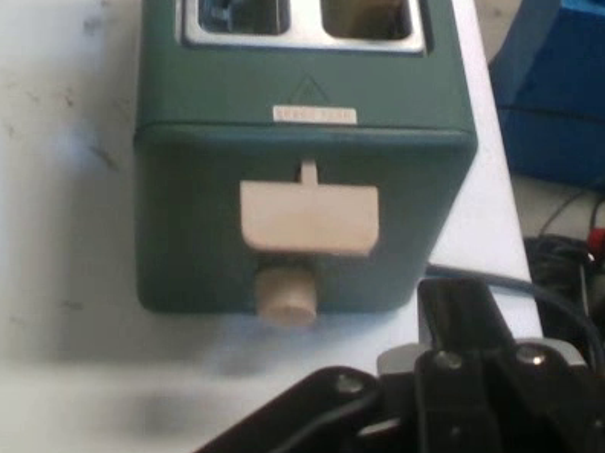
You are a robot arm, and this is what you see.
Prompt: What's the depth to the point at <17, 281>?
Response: Approximately 452 mm

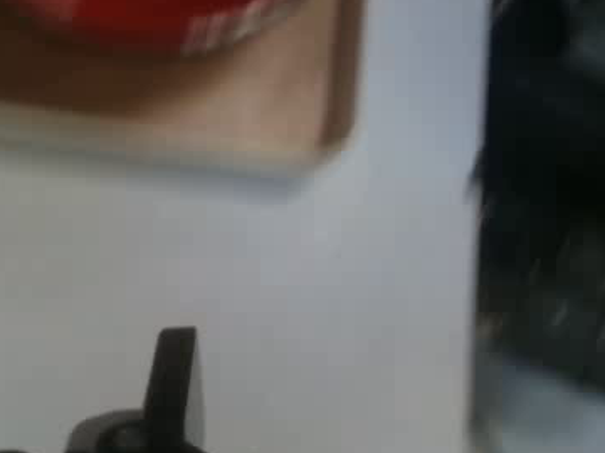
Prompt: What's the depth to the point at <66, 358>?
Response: Approximately 356 mm

